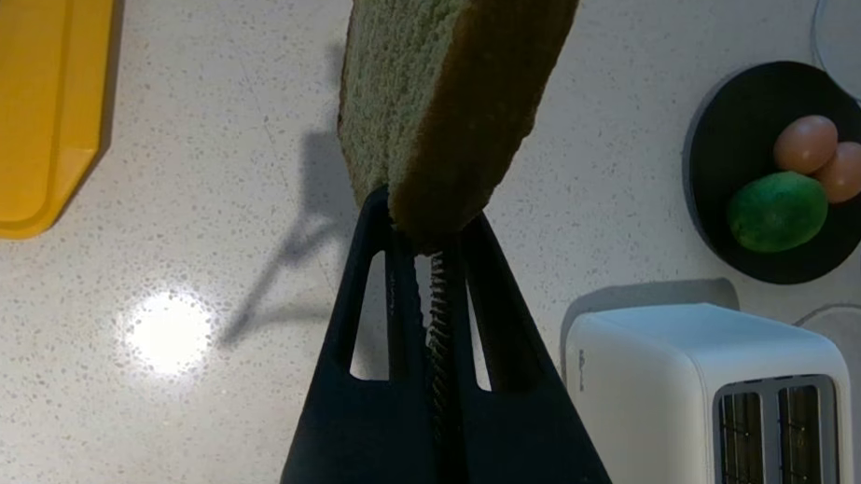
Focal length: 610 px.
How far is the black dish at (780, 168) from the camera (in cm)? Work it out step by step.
Physical size ≈ 20.3 cm
Endpoints: (767, 62), (795, 283)
Size in the image = √((795 − 767)² + (283 − 62)²) = 223 px
Distance from the camera = focal length × physical size / size in the image = 610 × 20.3 / 223 = 55.5 cm
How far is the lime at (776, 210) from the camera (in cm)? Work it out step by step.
Physical size ≈ 6.5 cm
Endpoints: (762, 177), (793, 249)
Size in the image = √((793 − 762)² + (249 − 177)²) = 78 px
Distance from the camera = focal length × physical size / size in the image = 610 × 6.5 / 78 = 50.8 cm
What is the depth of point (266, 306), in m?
0.475
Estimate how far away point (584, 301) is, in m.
0.529
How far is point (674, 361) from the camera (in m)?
0.378
